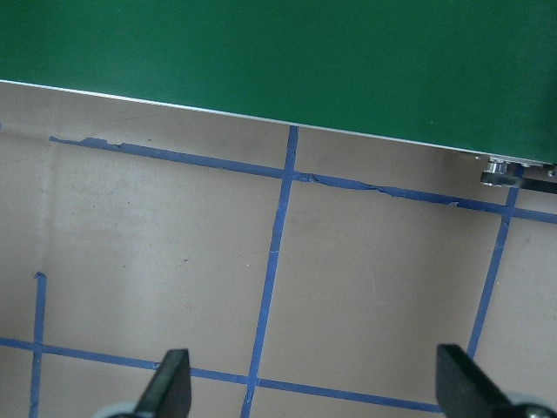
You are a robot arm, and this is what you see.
Q1. Out of point (285, 218) and point (469, 43), which is closer in?
A1. point (469, 43)

Q2. Out of point (318, 20) and point (110, 224), which is closer in?
A2. point (318, 20)

Q3. Check whether the distance from the camera to point (50, 218) is below 30 centimeters. Answer yes or no.
A3. no

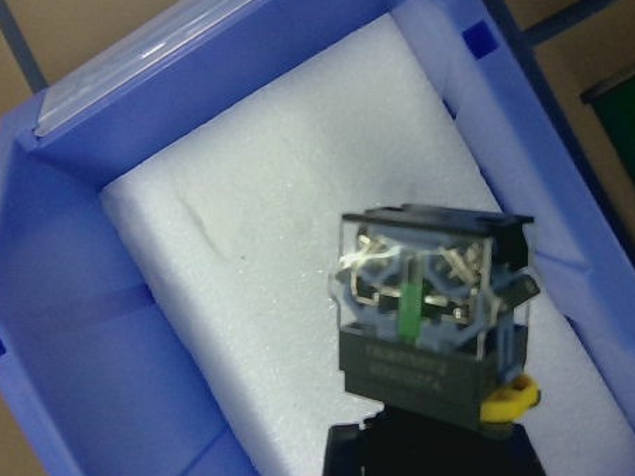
Q4. Out of point (480, 102) and point (261, 23), which is closer in?
A4. point (480, 102)

Q5. Out of point (449, 92) and point (269, 400), which is closer in?
A5. point (449, 92)

Q6. Check whether the distance from the camera to point (195, 9) is below 20 centimeters. Answer yes or no.
A6. no

